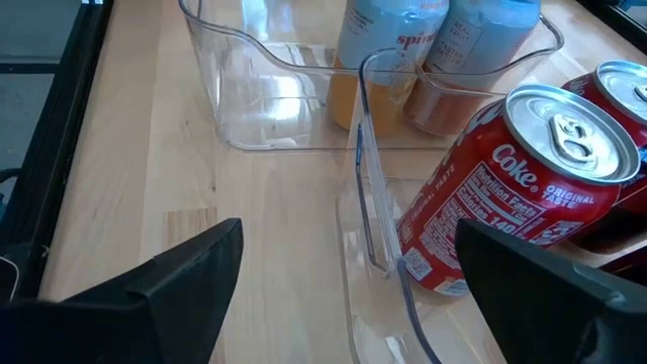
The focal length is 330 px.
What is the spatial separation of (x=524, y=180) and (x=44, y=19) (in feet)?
6.834

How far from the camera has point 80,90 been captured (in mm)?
271

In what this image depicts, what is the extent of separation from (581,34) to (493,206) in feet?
1.771

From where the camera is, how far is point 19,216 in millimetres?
201

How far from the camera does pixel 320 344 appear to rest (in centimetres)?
19.2

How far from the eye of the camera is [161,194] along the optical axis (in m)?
0.231

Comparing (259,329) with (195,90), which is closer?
(259,329)

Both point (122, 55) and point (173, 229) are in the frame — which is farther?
point (122, 55)

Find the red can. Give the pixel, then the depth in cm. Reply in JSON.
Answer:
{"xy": [505, 192], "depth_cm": 14.3}

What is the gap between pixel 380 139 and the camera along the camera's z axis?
0.292 metres

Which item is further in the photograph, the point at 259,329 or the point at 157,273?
the point at 259,329

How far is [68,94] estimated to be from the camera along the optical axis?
264 millimetres

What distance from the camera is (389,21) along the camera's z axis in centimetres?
20.2

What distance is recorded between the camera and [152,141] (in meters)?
0.257

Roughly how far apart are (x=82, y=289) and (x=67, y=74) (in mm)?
195

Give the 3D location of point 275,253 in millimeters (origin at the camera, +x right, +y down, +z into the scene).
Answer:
(-33, 46, 220)

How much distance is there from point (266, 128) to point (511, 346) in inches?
9.43

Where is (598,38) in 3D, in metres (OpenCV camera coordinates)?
(0.424, -0.225, 0.509)
